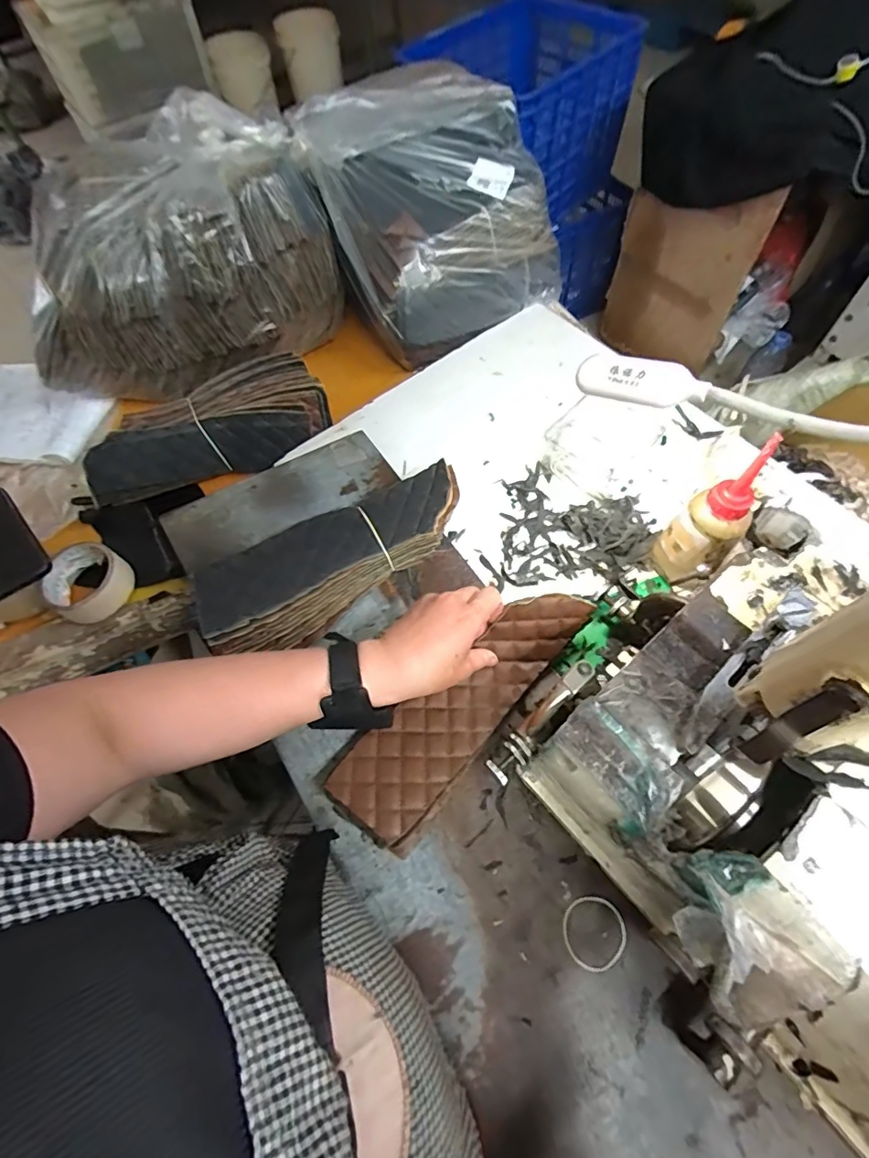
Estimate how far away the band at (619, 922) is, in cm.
39.0
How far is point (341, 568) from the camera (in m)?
0.474
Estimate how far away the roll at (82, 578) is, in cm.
59.0
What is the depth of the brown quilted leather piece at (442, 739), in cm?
44.5
